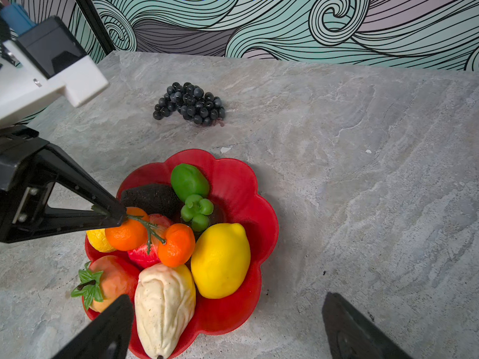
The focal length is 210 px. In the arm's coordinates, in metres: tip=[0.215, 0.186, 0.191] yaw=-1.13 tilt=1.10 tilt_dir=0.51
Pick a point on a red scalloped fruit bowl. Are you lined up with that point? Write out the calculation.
Red scalloped fruit bowl: pixel (219, 315)
Spot straight below the gripper: (248, 330)
Gap right in the image ≈ -0.027 m
Gap up in the image ≈ 0.011 m
Image right, in the arm's axes = (cos(yaw), sin(yaw)) = (cos(-1.13), sin(-1.13)) = (0.427, -0.904)
Image up, in the arm's axes = (-sin(yaw), cos(yaw)) = (0.904, 0.427)
Move = gap right * image right + gap up * image up = -0.027 * (0.427, -0.904) + 0.011 * (0.904, 0.427) = (-0.002, 0.029) m
Target = tip + move = (0.215, 0.186) + (-0.002, 0.029) = (0.213, 0.215) m
Length of the move = sqrt((-0.002)^2 + 0.029^2) = 0.029 m
Lined up (within 0.02 m)? 0.029 >= 0.02, so no
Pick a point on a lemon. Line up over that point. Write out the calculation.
Lemon: pixel (222, 253)
Spot straight below the gripper: (248, 330)
Gap right in the image ≈ -0.019 m
Gap up in the image ≈ 0.060 m
Image right, in the arm's axes = (cos(yaw), sin(yaw)) = (cos(-1.13), sin(-1.13)) = (0.427, -0.904)
Image up, in the arm's axes = (-sin(yaw), cos(yaw)) = (0.904, 0.427)
Move = gap right * image right + gap up * image up = -0.019 * (0.427, -0.904) + 0.060 * (0.904, 0.427) = (0.046, 0.043) m
Target = tip + move = (0.215, 0.186) + (0.046, 0.043) = (0.261, 0.229) m
Length of the move = sqrt(0.046^2 + 0.043^2) = 0.063 m
Lined up already (within 0.02 m)? 0.063 >= 0.02, so no
